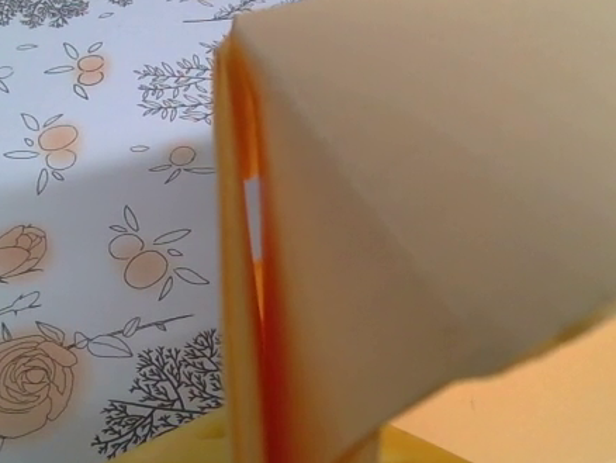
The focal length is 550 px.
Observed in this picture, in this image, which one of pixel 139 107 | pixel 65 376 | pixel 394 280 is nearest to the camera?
pixel 394 280

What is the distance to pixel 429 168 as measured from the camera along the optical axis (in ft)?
0.232

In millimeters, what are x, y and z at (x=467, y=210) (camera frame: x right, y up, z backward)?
(19, 2, -65)

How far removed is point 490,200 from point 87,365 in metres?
0.112

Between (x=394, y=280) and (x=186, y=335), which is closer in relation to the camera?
(x=394, y=280)

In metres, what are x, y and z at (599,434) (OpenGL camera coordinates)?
(0.069, -0.048, -0.133)

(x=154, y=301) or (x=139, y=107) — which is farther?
(x=139, y=107)

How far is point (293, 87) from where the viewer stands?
8.7 centimetres

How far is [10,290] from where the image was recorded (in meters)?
0.146

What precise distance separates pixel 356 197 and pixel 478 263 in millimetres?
18

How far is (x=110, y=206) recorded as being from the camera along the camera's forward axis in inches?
6.43

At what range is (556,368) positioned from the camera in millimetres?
141

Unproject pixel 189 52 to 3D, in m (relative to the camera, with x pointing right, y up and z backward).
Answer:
(-0.045, 0.067, -0.203)

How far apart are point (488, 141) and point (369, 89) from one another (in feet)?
0.067

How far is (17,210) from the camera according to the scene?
161 millimetres

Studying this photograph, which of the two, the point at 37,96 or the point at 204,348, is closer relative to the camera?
the point at 204,348

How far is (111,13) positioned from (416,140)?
0.183 metres

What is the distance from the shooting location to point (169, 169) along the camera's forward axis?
17.2 centimetres

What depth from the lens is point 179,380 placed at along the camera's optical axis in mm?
136

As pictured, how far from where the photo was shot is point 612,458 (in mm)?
130

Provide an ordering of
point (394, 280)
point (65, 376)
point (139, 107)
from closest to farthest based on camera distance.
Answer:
point (394, 280) < point (65, 376) < point (139, 107)

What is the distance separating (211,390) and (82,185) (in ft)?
0.256

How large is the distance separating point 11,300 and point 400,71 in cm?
12.0
